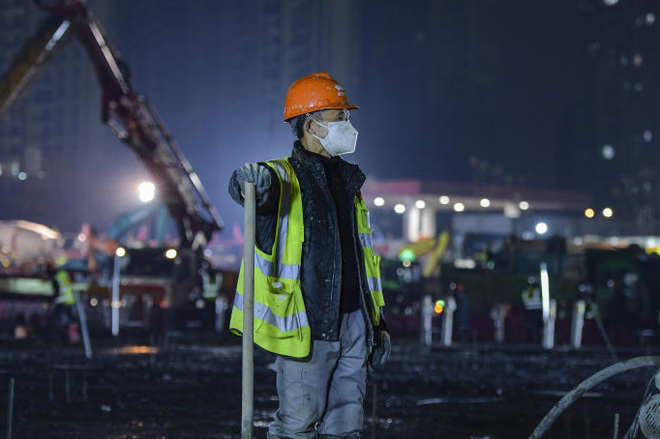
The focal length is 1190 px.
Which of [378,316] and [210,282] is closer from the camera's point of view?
[378,316]

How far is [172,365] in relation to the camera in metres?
18.7

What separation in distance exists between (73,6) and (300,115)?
24.4 metres

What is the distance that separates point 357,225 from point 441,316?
24138mm

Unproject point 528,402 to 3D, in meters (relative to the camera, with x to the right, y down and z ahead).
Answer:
(2.34, 2.15, 13.90)

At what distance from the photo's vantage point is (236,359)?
2062 centimetres

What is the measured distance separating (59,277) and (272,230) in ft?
62.6

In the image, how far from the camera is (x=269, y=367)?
61.7 feet

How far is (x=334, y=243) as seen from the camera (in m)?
5.62

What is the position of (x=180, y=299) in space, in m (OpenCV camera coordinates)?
(-4.13, 2.20, 32.62)

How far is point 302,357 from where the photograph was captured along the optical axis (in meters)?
5.37

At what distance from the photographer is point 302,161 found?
579cm

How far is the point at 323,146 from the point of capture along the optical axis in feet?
19.3

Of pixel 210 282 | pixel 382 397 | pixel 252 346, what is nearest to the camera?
pixel 252 346

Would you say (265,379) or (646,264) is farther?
(646,264)

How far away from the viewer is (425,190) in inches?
2959

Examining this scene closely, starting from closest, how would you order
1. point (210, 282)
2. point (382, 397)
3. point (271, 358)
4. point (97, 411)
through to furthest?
point (97, 411)
point (382, 397)
point (271, 358)
point (210, 282)

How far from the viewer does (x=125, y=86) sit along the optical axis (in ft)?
98.5

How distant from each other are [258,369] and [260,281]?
43.1ft

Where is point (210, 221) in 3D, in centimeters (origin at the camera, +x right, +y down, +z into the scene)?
(-342, 7, 3388)

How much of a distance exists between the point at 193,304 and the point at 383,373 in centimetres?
1471

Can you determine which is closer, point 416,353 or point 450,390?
point 450,390

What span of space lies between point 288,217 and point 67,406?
7.56 m
